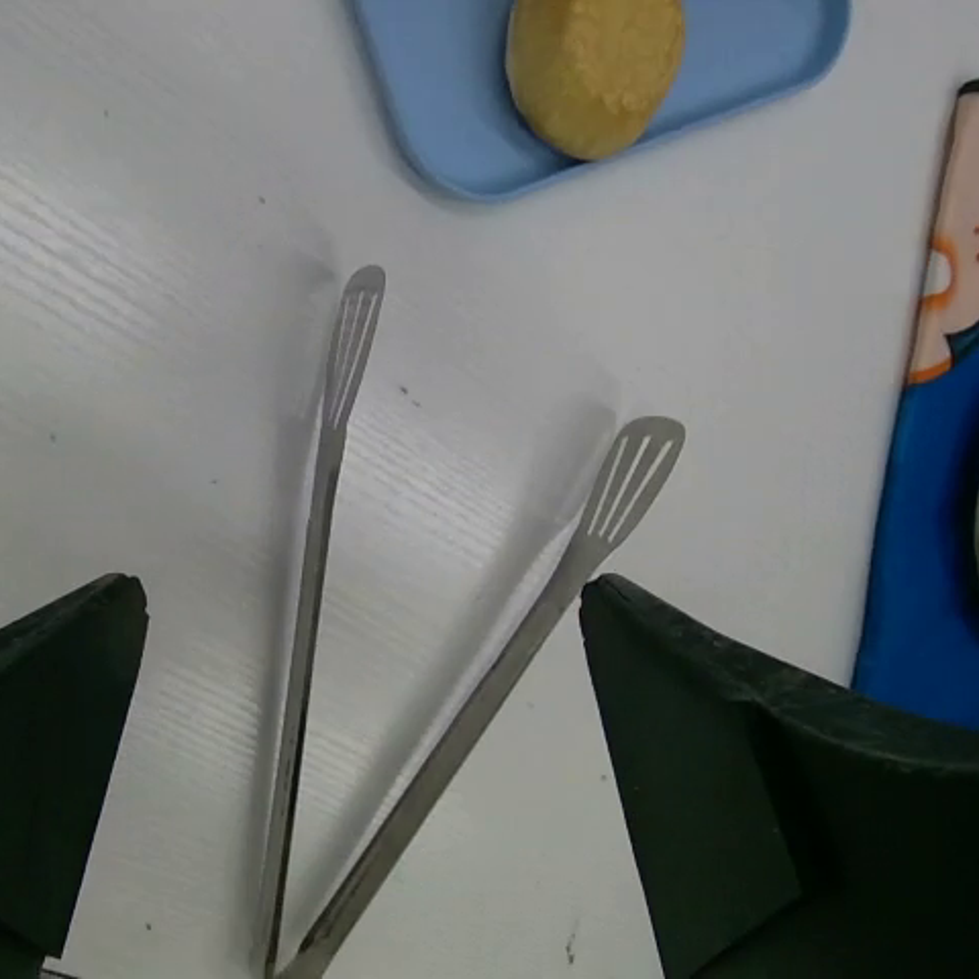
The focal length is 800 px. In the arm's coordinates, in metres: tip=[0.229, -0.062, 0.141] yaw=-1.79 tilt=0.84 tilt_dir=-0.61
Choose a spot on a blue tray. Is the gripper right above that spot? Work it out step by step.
Blue tray: at (751, 52)
Spot straight below the gripper: (222, 503)
Offset right in the picture ≈ 0.224 m
Offset up in the picture ≈ 0.178 m
Picture right, in the arm's axes = (cos(yaw), sin(yaw)) = (cos(-1.79), sin(-1.79)) = (-0.217, -0.976)
Picture up, in the arm's axes = (-sin(yaw), cos(yaw)) = (0.976, -0.217)
Move = offset right · picture right + offset up · picture up = 0.224 · (-0.217, -0.976) + 0.178 · (0.976, -0.217) = (0.125, -0.257) m
Goal = tip + move = (0.229, -0.062) + (0.125, -0.257) = (0.354, -0.319) m
Length of the move = √(0.125² + (-0.257)²) = 0.286 m
Lined up (within 0.02 m)? 0.286 ≥ 0.02, so no
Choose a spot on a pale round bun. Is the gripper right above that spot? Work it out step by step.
Pale round bun: at (588, 62)
Spot straight below the gripper: (222, 503)
Offset right in the picture ≈ 0.116 m
Offset up in the picture ≈ 0.145 m
Picture right, in the arm's axes = (cos(yaw), sin(yaw)) = (cos(-1.79), sin(-1.79)) = (-0.217, -0.976)
Picture up, in the arm's axes = (-sin(yaw), cos(yaw)) = (0.976, -0.217)
Move = offset right · picture right + offset up · picture up = 0.116 · (-0.217, -0.976) + 0.145 · (0.976, -0.217) = (0.116, -0.145) m
Goal = tip + move = (0.229, -0.062) + (0.116, -0.145) = (0.345, -0.207) m
Length of the move = √(0.116² + (-0.145)²) = 0.186 m
Lined up (within 0.02 m)? 0.186 ≥ 0.02, so no
